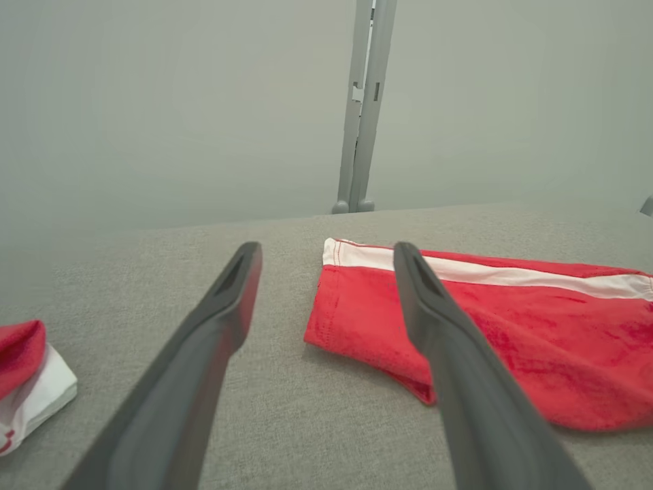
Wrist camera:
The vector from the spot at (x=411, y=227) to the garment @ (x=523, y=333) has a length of 221 millimetres.
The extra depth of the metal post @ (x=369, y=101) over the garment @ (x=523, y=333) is 433 millimetres.
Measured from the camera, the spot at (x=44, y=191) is 579 millimetres away.
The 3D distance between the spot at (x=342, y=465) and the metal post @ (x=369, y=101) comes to 646 millimetres.
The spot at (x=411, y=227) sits 446 millimetres from the camera.
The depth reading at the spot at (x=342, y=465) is 198 millimetres.
